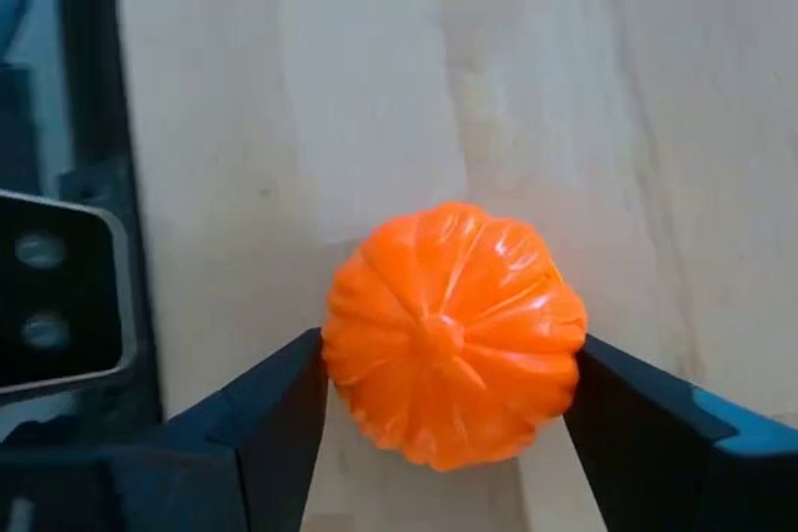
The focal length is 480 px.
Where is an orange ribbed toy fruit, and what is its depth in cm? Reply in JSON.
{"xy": [452, 356], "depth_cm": 8.7}
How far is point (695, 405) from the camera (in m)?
0.07
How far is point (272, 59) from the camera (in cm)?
14.0
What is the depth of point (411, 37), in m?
0.13
